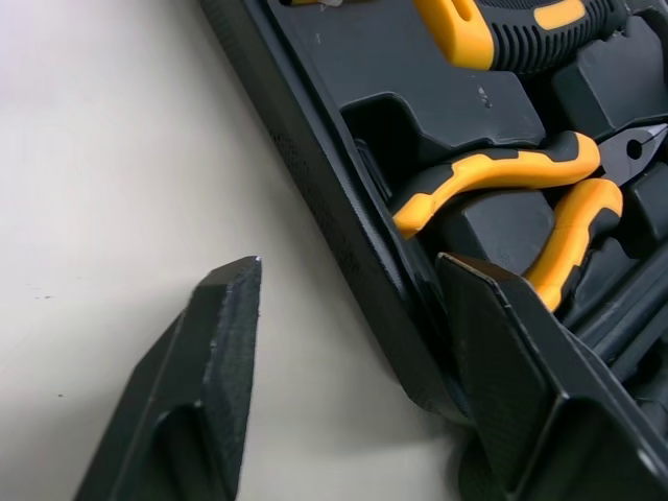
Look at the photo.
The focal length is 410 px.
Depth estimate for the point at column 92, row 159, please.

About 10.1 centimeters.

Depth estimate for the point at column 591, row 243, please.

About 13.3 centimeters.

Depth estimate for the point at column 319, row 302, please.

About 11.0 centimeters.

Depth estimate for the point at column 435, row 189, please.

About 10.5 centimeters.

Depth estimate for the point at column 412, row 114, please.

About 11.0 centimeters.

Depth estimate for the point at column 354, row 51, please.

About 10.9 centimeters.

